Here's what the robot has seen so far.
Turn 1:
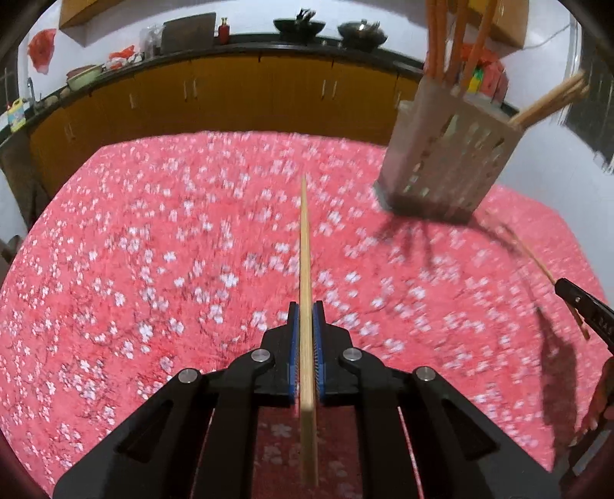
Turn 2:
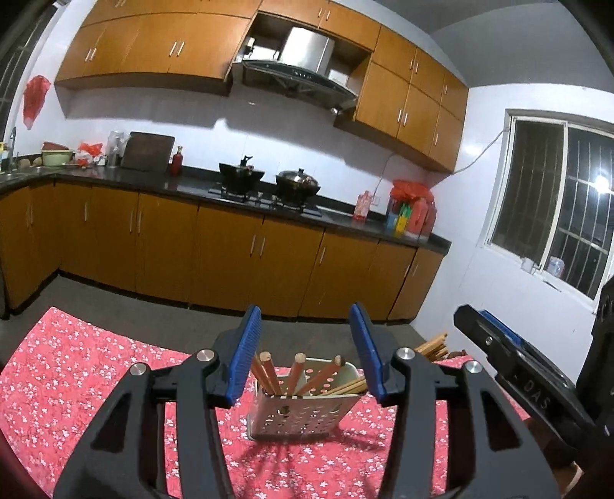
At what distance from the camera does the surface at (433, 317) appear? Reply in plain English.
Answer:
I'd say 1.847 m.
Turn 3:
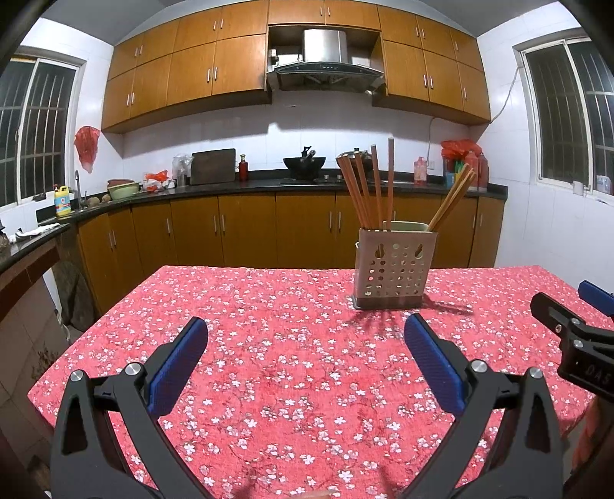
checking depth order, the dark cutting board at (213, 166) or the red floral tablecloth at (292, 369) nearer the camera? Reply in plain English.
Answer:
the red floral tablecloth
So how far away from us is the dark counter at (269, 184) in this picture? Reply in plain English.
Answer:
Roughly 1.550 m.
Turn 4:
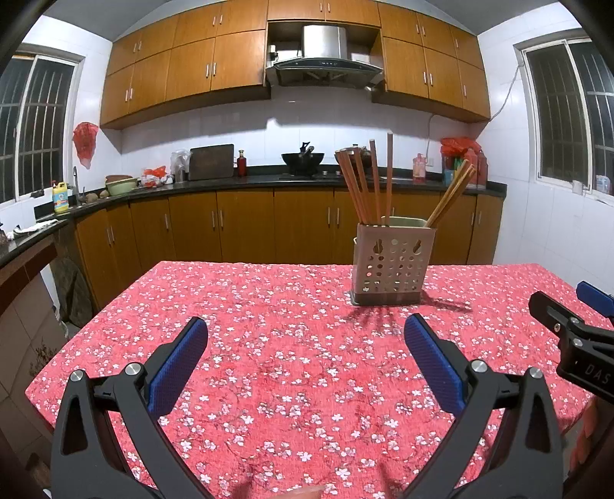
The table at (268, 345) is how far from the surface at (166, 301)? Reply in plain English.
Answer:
I'd say 0.231 m.
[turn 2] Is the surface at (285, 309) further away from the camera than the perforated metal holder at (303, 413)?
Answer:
Yes.
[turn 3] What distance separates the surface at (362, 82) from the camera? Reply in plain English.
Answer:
About 1.519 m from the camera.
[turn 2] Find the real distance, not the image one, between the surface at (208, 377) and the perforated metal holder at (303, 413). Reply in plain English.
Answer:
It's about 0.238 m.
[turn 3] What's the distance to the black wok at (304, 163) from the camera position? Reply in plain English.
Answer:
That's 1.580 m.
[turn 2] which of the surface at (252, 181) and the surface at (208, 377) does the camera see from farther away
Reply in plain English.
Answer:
The surface at (252, 181) lies farther out.
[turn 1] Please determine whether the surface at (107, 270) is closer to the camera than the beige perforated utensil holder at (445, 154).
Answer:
Yes.
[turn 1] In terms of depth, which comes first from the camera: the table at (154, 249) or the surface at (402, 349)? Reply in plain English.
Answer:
Looks like the surface at (402, 349).
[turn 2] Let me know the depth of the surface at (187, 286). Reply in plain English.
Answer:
1.341 m from the camera.
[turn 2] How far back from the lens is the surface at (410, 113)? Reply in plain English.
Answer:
1.522 m from the camera.
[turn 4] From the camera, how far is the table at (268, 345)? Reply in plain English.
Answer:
Roughly 0.301 m.
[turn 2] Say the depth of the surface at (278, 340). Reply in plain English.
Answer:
Approximately 1.443 m.
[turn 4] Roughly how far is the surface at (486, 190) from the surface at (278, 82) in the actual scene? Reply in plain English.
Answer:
Straight line: 1.950 m.
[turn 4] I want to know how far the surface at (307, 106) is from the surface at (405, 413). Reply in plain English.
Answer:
Looks like 2.125 m.
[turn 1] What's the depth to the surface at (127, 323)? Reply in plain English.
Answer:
It's about 0.127 m away.
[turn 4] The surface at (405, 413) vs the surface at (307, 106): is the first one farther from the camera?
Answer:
No.
